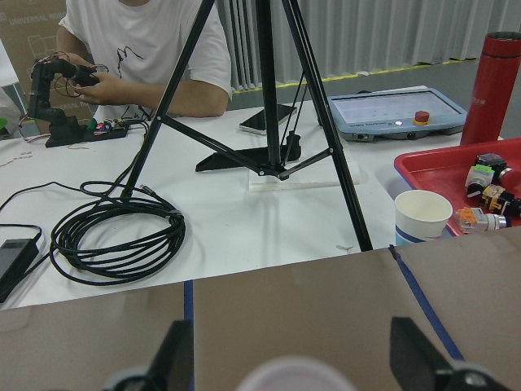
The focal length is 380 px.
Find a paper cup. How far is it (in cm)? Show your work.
Pixel: (421, 216)
Opposite edges: (395, 216), (451, 213)
Size in the image = sqrt((451 - 395)^2 + (216 - 213)^2) = 56 px
Real size ≈ 7.0 cm
Distance = focal length * real size / size in the image = 380 * 7.0 / 56 = 47.5 cm
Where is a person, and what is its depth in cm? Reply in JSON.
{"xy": [139, 49], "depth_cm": 112.1}
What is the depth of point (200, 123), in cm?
100.3
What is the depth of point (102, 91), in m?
1.05
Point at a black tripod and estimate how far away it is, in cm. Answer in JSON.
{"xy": [269, 122], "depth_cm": 64.4}
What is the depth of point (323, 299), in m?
0.40
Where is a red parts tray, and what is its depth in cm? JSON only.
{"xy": [457, 176], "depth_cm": 68.5}
